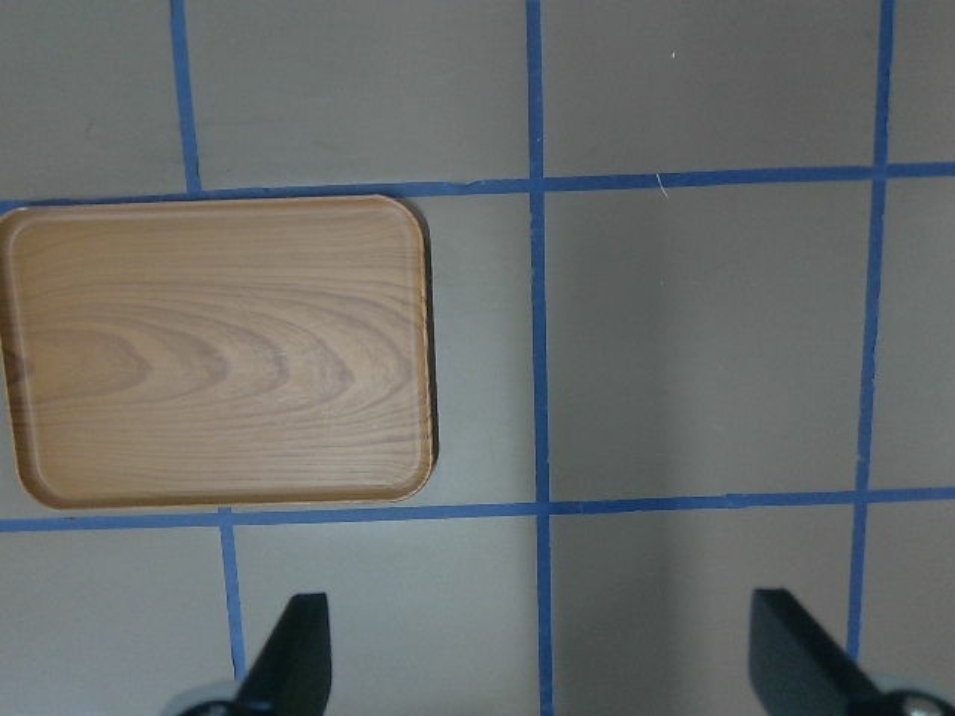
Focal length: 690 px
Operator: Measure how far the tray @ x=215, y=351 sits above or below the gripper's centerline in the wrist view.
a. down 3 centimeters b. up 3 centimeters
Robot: b
